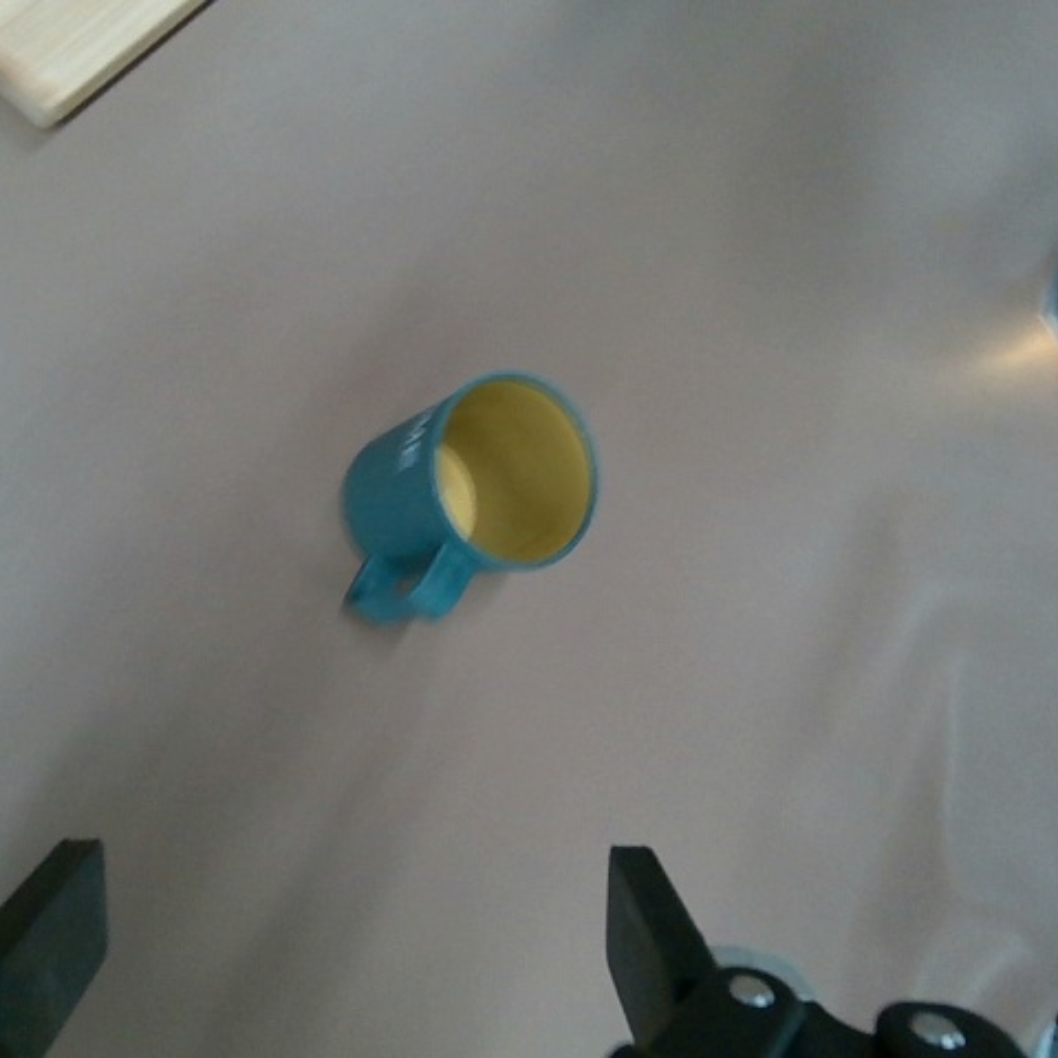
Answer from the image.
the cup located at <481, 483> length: 5 inches
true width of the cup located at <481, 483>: 3 inches
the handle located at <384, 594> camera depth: 15 inches
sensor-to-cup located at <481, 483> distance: 16 inches
